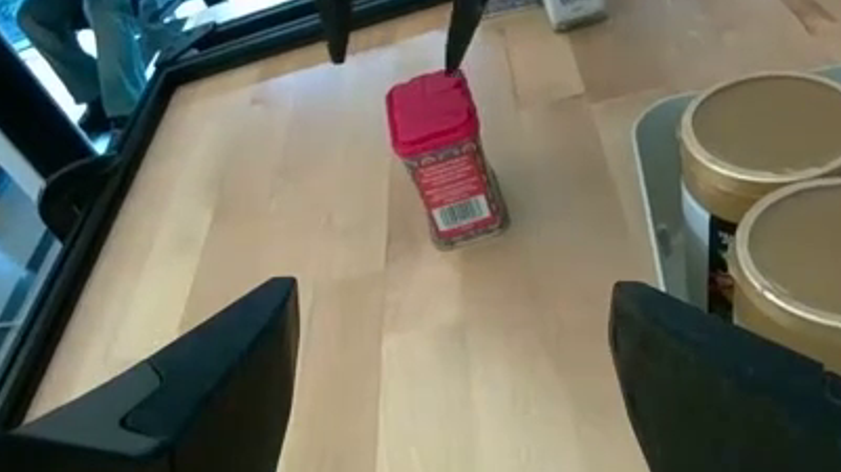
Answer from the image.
object width the small red boxy container at (433,110) (millimetres) = 38
the small red boxy container at (433,110) distance from lens (millimetres) = 362
the small red boxy container at (433,110) end-to-end length (millimetres) = 98
